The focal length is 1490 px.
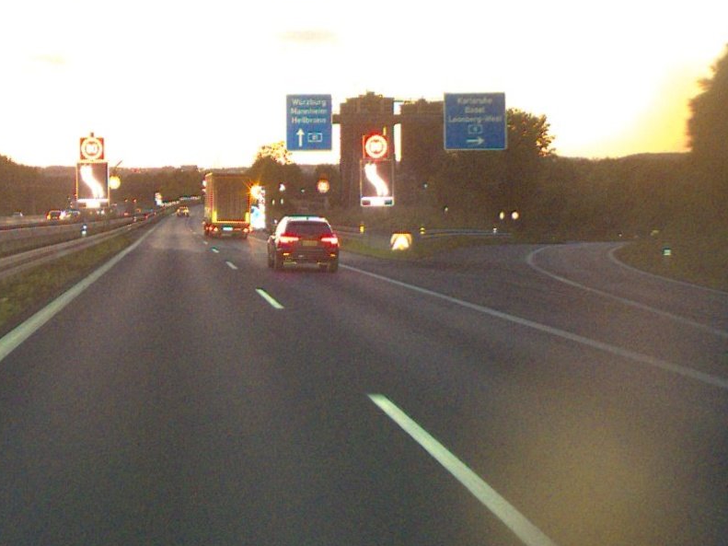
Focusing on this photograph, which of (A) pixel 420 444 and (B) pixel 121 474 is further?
(A) pixel 420 444

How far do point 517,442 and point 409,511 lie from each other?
2608mm

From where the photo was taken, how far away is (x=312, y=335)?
18.8 meters

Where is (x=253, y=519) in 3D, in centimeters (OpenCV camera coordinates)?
(-56, 118, 749)

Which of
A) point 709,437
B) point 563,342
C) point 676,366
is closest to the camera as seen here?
point 709,437

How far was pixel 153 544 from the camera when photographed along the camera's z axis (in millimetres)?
6910

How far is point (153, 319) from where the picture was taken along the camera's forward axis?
2104cm

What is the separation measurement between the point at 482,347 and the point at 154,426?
25.2ft

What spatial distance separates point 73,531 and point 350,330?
499 inches

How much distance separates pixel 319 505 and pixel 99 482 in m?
1.33

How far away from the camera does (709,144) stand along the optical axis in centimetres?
7140

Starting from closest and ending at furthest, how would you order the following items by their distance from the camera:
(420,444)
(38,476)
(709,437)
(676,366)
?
(38,476), (420,444), (709,437), (676,366)

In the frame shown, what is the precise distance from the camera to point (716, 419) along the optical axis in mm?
11852

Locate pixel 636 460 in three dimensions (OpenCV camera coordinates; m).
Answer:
(1.69, 1.11, 9.56)

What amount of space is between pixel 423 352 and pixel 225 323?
171 inches

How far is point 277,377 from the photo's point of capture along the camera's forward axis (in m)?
13.9

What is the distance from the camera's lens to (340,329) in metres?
19.7

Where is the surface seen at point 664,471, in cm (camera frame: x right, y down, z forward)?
(182, 115, 936)

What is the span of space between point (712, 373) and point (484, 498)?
7.87m

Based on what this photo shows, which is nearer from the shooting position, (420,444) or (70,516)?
(70,516)

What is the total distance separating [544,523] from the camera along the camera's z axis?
24.7ft

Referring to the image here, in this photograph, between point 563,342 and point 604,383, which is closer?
point 604,383

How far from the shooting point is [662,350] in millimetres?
18131
